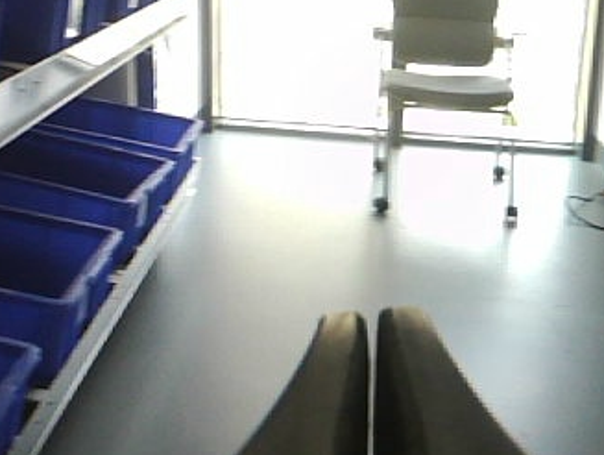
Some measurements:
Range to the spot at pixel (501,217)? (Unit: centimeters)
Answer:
About 312.9 centimeters.
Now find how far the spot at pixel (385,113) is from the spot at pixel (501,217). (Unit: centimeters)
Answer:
About 64.6 centimeters.
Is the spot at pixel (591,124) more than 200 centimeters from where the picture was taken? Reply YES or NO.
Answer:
YES.
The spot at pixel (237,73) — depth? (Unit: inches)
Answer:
About 159.6 inches.
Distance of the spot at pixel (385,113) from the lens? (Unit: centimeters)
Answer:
About 346.8 centimeters.
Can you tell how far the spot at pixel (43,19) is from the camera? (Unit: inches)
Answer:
About 55.1 inches.
